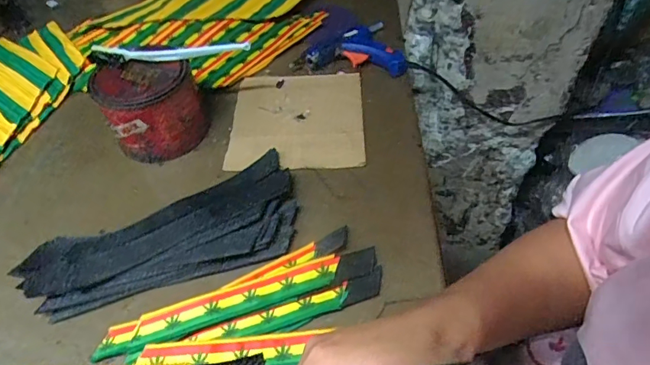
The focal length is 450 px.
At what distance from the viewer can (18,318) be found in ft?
1.30

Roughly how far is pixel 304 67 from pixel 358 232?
0.26 meters

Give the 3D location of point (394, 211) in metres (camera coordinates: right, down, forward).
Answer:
(0.068, 0.029, 0.447)

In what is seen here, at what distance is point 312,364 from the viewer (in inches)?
8.68

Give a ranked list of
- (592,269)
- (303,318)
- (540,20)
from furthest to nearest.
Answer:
(540,20), (303,318), (592,269)

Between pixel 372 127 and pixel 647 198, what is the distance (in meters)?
0.29

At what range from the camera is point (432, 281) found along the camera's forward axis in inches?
15.64

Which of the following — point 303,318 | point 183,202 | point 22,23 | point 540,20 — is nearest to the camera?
point 303,318

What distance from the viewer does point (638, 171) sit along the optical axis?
311mm

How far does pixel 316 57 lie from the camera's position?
1.927ft

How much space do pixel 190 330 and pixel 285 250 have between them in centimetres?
10.6

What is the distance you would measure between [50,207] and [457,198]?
1.927 feet

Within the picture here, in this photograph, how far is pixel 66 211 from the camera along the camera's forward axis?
0.48m

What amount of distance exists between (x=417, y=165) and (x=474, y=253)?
477 millimetres

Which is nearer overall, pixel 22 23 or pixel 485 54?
pixel 485 54

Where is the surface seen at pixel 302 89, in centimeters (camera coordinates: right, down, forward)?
(-2.9, -12.0, 57.9)

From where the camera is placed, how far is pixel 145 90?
467mm

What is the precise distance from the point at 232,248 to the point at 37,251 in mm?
175

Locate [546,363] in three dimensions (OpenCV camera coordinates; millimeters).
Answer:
(209, 171, 432)

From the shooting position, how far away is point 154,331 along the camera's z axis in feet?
1.21

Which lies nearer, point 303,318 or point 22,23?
point 303,318

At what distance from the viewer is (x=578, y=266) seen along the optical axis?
1.085 feet

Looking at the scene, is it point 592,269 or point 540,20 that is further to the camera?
point 540,20
